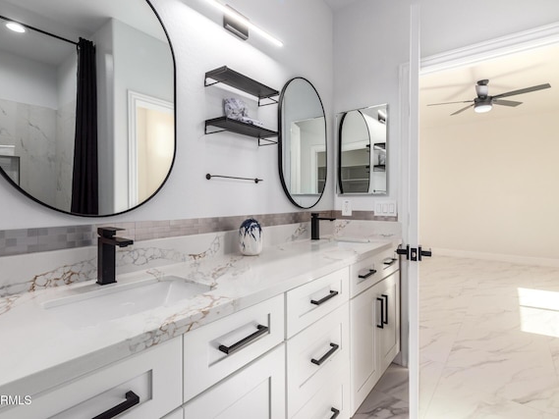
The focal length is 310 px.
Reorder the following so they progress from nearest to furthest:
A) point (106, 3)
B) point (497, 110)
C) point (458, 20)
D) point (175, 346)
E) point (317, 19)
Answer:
point (175, 346) < point (106, 3) < point (458, 20) < point (317, 19) < point (497, 110)

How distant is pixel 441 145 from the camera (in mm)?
6267

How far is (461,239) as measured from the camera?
20.1 feet

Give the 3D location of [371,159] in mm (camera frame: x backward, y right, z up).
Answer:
(-2317, 693, 378)

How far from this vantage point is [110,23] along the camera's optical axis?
1132 millimetres

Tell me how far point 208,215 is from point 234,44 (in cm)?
94

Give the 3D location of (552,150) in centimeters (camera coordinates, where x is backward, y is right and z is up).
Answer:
(-516, 455, 98)

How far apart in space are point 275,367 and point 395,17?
243 cm

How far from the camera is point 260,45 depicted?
6.03 feet

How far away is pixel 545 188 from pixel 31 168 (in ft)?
22.4

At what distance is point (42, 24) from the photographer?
97cm

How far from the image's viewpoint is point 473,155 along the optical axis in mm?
5916

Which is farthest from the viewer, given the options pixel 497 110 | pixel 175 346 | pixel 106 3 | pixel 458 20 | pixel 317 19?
pixel 497 110

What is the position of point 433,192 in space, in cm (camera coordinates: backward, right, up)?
(-642, 321, 35)

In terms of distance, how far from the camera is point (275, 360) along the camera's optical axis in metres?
1.01

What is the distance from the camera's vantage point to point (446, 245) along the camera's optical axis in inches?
248

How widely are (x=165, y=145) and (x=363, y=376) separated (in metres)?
1.54

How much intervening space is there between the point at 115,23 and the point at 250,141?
32.6 inches

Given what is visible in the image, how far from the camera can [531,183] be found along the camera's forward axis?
212 inches

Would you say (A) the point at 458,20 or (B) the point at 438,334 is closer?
(A) the point at 458,20

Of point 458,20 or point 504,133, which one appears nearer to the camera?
point 458,20

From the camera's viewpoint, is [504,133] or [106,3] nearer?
[106,3]

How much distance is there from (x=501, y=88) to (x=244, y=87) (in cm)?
424
